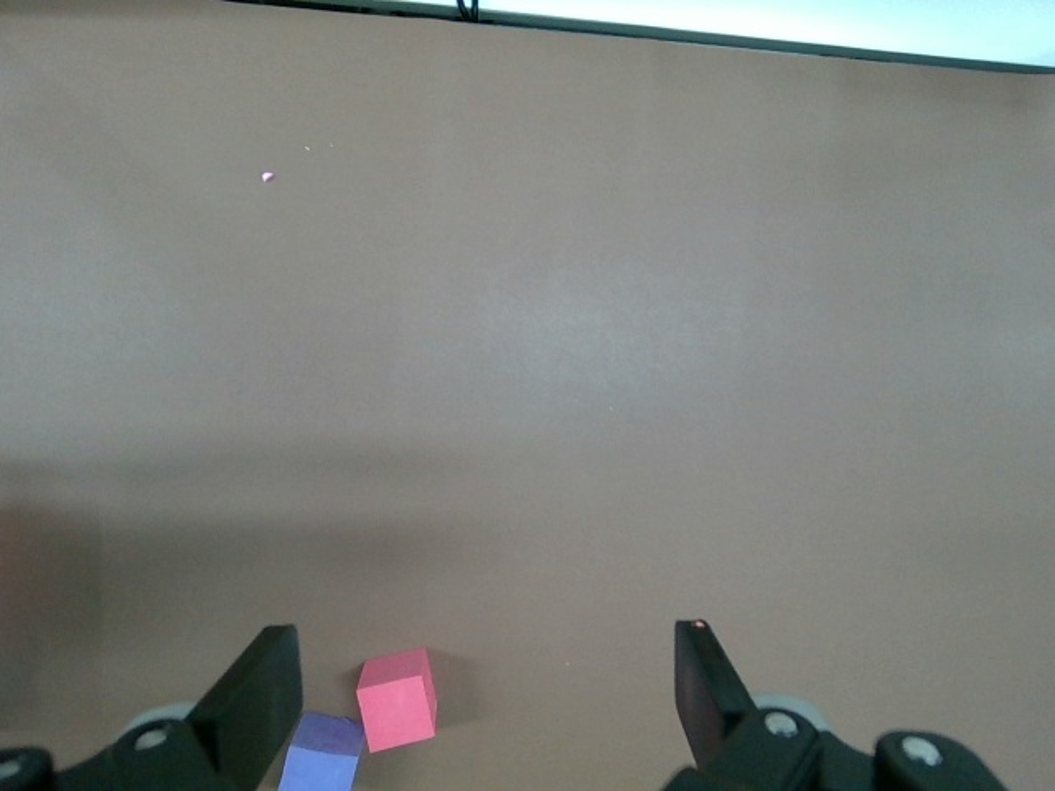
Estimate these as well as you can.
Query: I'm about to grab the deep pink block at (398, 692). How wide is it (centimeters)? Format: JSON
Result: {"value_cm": 6.5}
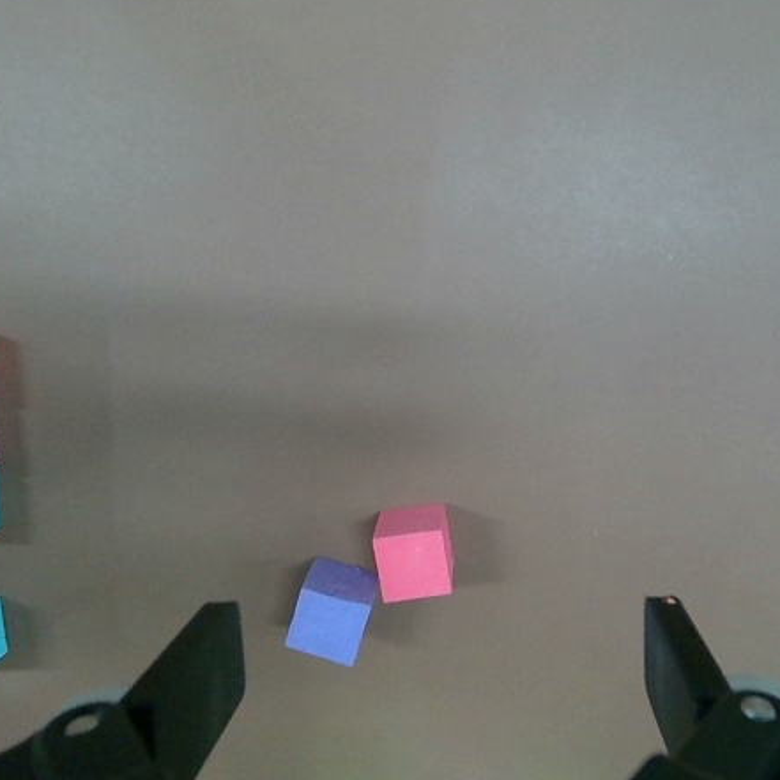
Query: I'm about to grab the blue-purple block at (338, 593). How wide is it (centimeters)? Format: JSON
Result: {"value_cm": 6.0}
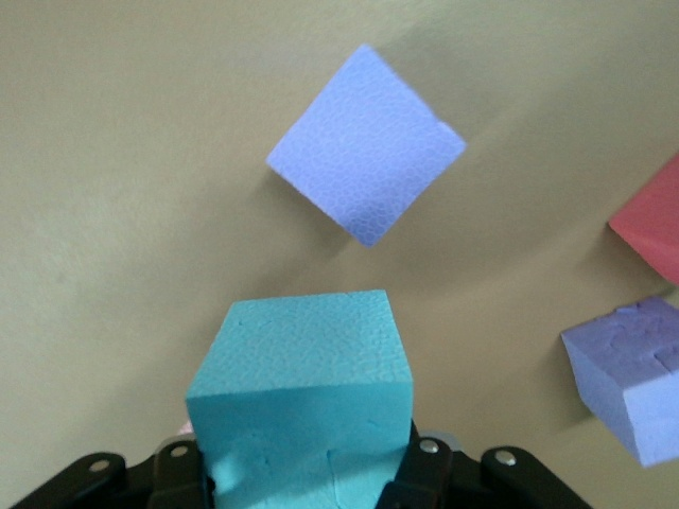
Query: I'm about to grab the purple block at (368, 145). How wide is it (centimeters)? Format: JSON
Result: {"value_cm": 5.8}
